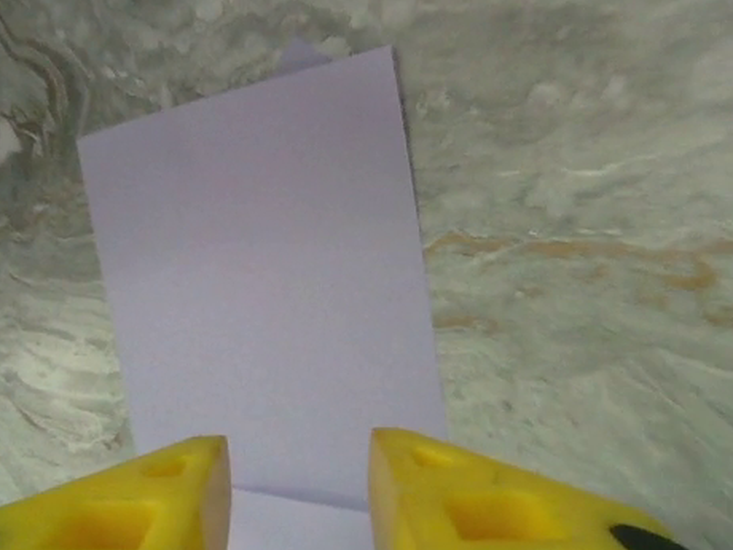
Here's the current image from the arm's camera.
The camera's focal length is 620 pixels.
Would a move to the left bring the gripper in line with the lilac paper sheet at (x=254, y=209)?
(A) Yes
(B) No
(A) Yes
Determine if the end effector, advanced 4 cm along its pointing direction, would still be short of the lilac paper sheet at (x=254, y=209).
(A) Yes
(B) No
(A) Yes
